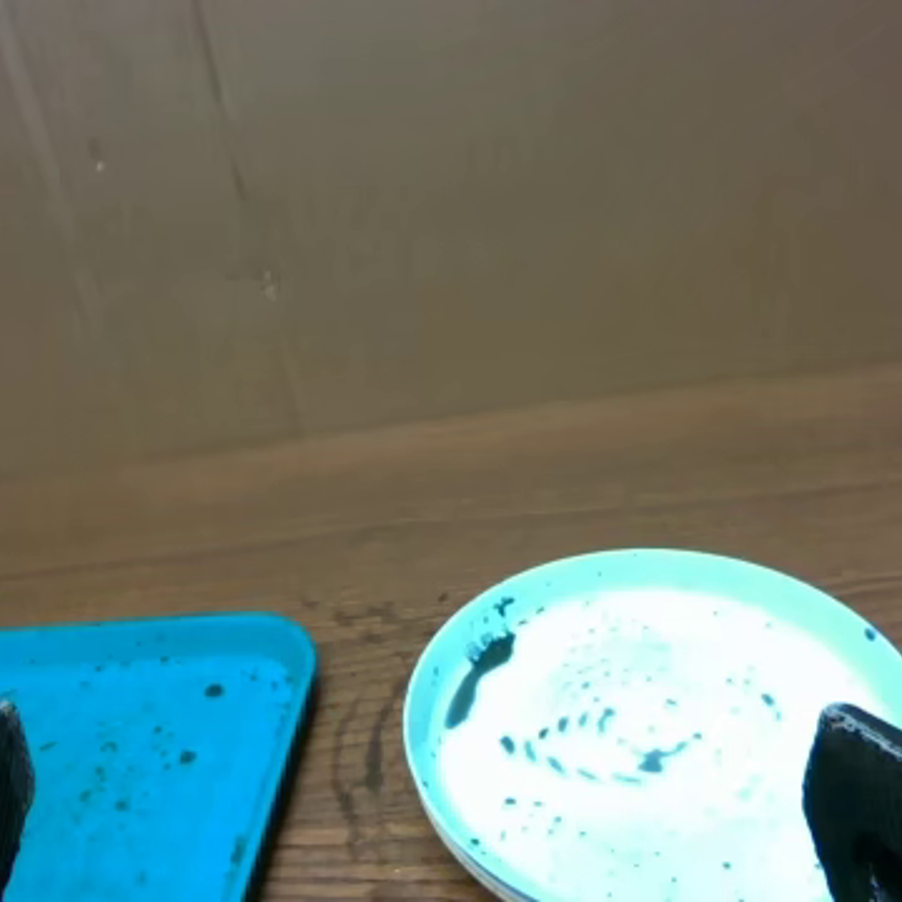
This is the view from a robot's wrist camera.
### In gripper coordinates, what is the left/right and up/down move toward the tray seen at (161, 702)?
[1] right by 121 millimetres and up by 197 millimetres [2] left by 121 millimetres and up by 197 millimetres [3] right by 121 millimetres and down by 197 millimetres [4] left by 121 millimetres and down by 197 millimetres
4

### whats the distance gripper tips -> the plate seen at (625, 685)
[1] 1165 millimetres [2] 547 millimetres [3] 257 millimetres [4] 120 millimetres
3

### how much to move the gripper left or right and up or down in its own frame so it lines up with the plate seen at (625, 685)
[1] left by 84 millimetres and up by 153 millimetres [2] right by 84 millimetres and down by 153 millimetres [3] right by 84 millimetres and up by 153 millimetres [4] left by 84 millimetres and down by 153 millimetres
2

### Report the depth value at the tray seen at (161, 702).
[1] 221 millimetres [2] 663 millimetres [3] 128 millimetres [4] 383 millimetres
4

